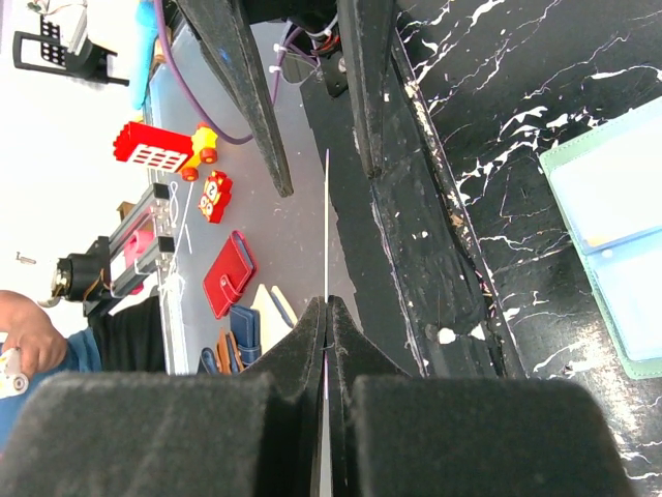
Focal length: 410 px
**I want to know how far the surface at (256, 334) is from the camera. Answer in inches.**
19.2

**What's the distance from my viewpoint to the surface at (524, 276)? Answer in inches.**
11.8

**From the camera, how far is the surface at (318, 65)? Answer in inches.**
18.9

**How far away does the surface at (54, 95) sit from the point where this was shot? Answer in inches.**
87.0

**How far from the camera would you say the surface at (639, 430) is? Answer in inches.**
9.7

